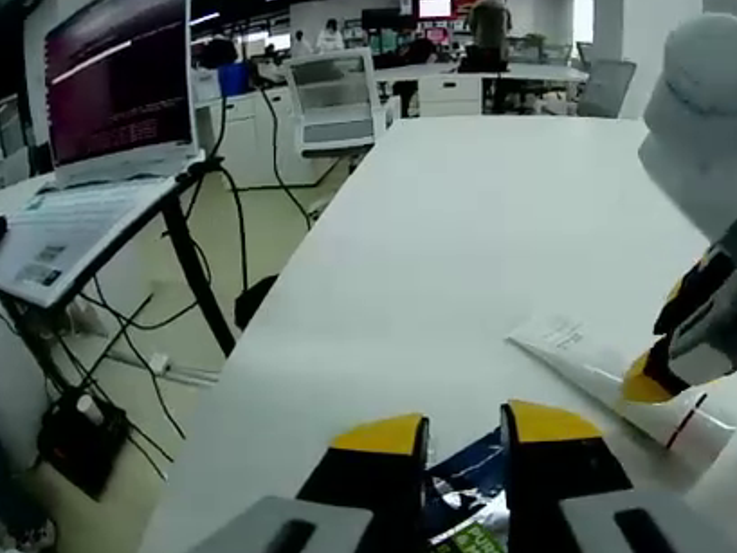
What's the depth to the spot at pixel column 456, row 476?
Answer: 0.20 metres
Measure the straight-line distance from the spot at pixel column 721, row 128 to the spot at pixel column 631, row 9.
Answer: 3.03 metres
the spot at pixel column 721, row 128 vs the spot at pixel column 664, row 33, which is further away
Answer: The spot at pixel column 664, row 33
What distance is the spot at pixel column 456, row 20 from the camera at?
Answer: 4.21 metres
distance from the spot at pixel column 456, row 20 to the spot at pixel column 370, row 11?
Answer: 1.24 metres
